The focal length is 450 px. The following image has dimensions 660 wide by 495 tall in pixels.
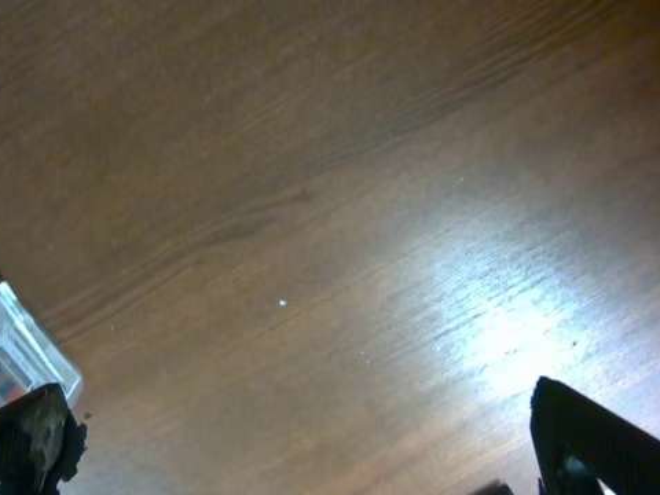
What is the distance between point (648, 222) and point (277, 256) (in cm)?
29.5

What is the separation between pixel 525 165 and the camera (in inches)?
13.79

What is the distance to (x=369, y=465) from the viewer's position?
392 mm

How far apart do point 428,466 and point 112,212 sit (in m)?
0.339

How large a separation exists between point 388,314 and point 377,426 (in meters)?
0.102

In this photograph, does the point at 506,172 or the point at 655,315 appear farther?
the point at 655,315

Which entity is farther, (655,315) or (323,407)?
(655,315)

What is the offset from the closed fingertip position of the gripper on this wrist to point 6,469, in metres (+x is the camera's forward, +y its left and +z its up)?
(-0.028, 0.042, -0.001)

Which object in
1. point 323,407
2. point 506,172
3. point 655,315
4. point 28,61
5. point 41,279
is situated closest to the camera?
point 28,61

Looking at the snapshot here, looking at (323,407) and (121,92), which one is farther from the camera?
(323,407)

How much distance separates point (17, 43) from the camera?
10.63 inches

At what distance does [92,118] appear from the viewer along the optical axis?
28.9 centimetres

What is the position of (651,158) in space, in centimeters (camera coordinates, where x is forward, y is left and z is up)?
(36.6, -24.4, 6.8)

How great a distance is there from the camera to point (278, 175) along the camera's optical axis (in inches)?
12.59

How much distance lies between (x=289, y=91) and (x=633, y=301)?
1.078ft

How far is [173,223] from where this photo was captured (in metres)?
0.315

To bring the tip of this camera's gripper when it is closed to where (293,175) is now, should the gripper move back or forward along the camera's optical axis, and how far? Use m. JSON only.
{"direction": "forward", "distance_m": 0.227}

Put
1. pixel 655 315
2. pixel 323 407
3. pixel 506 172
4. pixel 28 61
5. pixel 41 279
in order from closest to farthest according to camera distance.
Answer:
pixel 28 61 < pixel 41 279 < pixel 506 172 < pixel 323 407 < pixel 655 315

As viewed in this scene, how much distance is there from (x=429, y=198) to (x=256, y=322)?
6.38 inches

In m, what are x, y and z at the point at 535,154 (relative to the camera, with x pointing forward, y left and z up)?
(0.349, -0.152, 0.069)

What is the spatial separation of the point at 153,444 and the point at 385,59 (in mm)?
349

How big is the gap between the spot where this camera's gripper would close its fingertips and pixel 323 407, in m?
0.294

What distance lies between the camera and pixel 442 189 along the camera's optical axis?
1.127ft

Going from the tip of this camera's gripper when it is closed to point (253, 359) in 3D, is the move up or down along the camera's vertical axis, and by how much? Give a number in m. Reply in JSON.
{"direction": "down", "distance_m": 0.055}

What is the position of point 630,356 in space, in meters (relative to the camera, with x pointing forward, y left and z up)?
(0.406, -0.255, -0.093)

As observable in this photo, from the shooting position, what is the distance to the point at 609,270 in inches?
15.09

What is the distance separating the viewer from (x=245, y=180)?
31.7 cm
